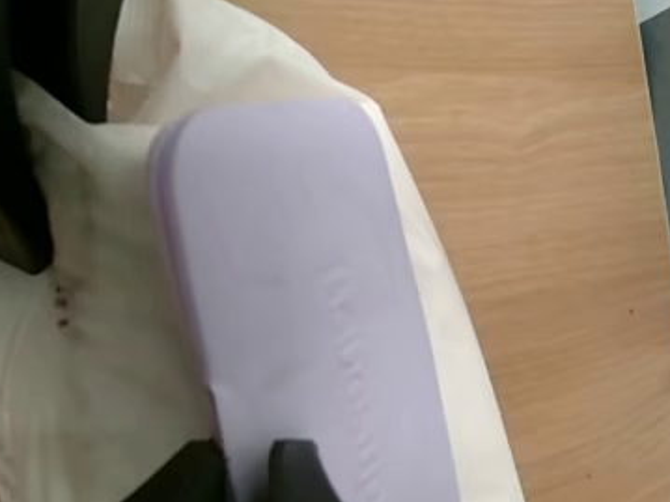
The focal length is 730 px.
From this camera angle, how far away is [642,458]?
303 mm

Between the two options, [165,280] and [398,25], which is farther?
[398,25]

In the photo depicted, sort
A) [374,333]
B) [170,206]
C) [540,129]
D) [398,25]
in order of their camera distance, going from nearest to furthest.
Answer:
[170,206] < [374,333] < [398,25] < [540,129]

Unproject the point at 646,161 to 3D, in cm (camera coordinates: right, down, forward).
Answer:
(14.0, -4.0, 32.6)

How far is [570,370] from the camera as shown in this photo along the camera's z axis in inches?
11.25

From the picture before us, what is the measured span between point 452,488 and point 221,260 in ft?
0.220

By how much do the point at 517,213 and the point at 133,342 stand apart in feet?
0.615

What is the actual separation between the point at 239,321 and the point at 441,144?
0.164 meters

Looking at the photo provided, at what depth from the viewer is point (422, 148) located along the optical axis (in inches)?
10.16

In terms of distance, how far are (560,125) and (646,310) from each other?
0.297ft

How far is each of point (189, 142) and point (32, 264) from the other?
44 millimetres

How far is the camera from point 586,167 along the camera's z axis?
30.4 centimetres

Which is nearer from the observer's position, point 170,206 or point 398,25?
point 170,206

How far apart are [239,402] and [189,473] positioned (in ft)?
0.052

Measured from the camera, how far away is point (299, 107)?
5.18 inches

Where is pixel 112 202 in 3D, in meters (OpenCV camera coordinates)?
(-0.038, -0.008, 0.125)

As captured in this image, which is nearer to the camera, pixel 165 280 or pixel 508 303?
pixel 165 280

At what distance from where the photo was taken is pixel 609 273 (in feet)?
0.997

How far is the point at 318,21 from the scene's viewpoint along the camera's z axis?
241mm

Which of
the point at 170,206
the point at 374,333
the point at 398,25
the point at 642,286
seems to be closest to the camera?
the point at 170,206

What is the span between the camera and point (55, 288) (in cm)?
13.7

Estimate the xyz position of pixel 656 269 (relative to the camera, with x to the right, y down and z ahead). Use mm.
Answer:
(143, 8, 321)

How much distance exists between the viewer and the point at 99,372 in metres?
0.133
